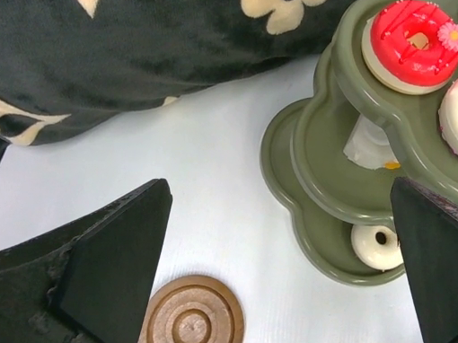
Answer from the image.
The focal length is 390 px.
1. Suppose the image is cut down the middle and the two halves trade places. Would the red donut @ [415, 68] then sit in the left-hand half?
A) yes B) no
A
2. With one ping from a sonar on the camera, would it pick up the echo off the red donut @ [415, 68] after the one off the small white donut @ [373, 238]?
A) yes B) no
B
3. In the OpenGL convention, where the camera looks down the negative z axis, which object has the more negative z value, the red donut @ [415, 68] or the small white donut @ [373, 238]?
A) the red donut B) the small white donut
B
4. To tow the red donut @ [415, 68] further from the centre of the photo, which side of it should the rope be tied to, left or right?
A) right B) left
A
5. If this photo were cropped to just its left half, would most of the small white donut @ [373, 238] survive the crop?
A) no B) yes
A
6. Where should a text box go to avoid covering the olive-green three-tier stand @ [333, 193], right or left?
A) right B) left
B
